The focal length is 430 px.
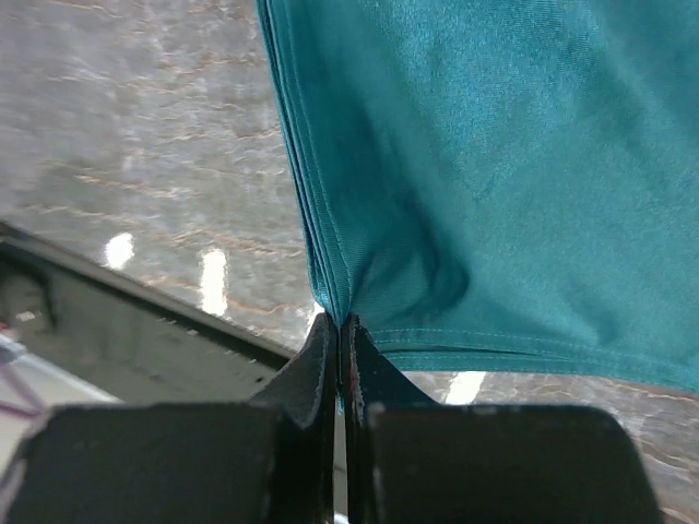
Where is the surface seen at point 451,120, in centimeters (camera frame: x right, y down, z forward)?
(4.1, -5.7, 16.9)

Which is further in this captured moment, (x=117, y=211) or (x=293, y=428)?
(x=117, y=211)

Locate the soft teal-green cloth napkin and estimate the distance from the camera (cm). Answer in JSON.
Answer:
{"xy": [492, 164], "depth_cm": 17.2}

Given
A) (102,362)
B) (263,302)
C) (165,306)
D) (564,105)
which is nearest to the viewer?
(564,105)

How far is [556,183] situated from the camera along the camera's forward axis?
6.59 inches

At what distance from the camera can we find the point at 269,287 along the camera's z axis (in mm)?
247

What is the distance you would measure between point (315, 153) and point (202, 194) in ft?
0.296

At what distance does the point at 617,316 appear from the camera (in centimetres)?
18.0

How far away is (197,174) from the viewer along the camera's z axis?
9.00 inches

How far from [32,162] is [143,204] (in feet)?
0.294

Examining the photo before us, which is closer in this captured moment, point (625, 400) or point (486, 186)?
point (486, 186)

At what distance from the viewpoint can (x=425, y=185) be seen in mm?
183

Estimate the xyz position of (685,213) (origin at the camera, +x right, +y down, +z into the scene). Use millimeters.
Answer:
(124, -18, 155)

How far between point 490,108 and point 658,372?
0.135m

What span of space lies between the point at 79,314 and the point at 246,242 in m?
0.187

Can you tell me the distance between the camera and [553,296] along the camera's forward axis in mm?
186

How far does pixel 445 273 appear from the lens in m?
0.193

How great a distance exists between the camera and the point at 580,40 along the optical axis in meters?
0.143
